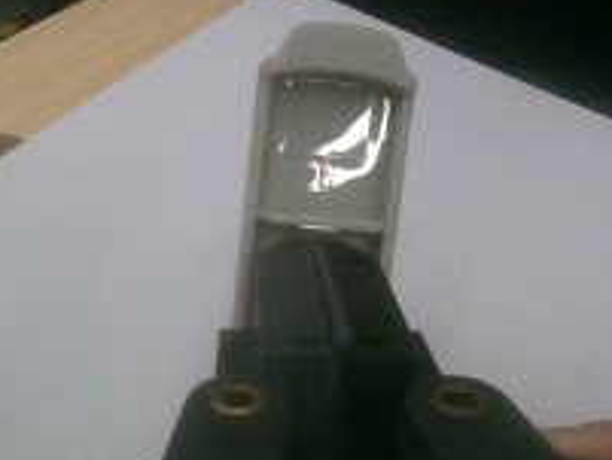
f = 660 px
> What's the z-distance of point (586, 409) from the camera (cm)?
27.1 cm
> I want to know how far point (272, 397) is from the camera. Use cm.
7.2 cm
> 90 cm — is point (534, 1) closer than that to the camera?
yep
